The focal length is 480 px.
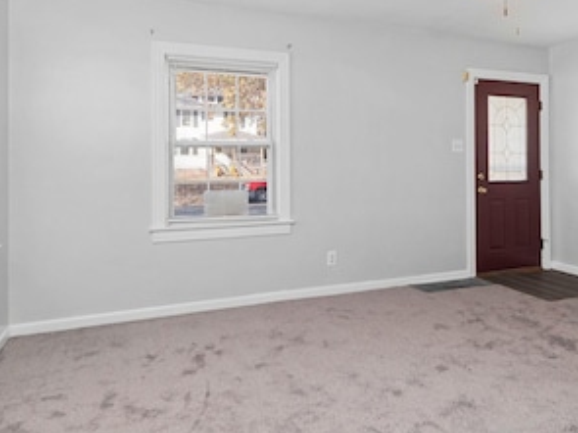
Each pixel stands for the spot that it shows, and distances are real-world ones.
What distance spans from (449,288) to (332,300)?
1194mm

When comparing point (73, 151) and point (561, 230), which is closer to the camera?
point (73, 151)

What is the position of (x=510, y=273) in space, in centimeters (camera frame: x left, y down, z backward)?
(-247, 60, -516)

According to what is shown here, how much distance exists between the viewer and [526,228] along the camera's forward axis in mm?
5251

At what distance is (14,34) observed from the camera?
3564 millimetres

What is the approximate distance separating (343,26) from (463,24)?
1.17 metres

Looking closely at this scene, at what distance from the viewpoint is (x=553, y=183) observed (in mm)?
5227

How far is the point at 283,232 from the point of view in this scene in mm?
4339

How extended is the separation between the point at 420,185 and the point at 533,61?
208 centimetres

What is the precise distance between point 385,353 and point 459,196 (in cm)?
238

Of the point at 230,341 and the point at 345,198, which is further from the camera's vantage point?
the point at 345,198

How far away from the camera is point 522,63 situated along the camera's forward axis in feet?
16.5

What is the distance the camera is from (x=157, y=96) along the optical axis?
386cm

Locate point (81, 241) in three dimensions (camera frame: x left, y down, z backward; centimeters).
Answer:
(154, 16, -385)

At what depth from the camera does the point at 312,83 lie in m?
4.29

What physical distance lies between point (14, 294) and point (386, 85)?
140 inches

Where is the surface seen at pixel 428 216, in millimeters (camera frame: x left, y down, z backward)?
(-1458, -26, -4832)

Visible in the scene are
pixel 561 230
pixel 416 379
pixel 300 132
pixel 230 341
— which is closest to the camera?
pixel 416 379

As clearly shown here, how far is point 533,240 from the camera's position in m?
5.30

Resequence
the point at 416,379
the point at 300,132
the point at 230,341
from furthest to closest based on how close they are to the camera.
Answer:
the point at 300,132 > the point at 230,341 > the point at 416,379

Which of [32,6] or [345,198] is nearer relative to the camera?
[32,6]

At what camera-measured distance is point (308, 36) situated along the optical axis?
13.9 feet

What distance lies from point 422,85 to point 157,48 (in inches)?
100
